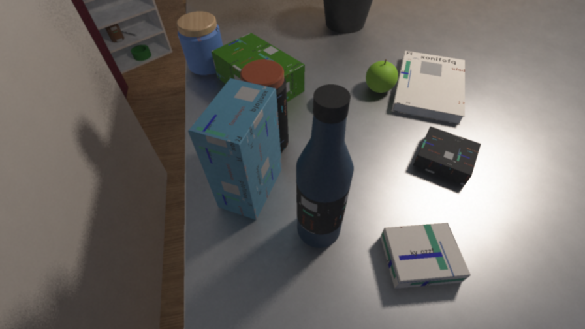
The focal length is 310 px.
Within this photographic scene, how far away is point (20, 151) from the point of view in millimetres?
557

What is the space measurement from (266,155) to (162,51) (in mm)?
1961

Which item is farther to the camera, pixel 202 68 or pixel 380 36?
pixel 380 36

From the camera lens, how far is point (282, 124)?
471mm

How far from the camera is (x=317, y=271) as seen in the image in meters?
0.40

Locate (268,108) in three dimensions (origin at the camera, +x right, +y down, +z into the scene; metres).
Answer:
(-0.028, -0.067, 0.369)

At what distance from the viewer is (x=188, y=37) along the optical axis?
591mm

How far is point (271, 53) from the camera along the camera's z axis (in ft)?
1.95

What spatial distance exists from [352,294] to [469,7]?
2.677 feet

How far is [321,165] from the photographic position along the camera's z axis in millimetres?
294

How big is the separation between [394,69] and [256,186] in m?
0.35

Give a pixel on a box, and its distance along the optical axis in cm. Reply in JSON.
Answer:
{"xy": [448, 155], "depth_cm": 47.7}

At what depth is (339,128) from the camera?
26.5 cm

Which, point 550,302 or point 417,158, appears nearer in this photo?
point 550,302

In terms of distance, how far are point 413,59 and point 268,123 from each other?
414 mm

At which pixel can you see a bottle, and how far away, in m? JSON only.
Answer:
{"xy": [324, 170], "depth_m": 0.296}

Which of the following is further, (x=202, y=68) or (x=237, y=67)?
(x=202, y=68)

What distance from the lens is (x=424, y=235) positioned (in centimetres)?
39.6

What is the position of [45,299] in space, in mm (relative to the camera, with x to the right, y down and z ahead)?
(-437, 238, 554)
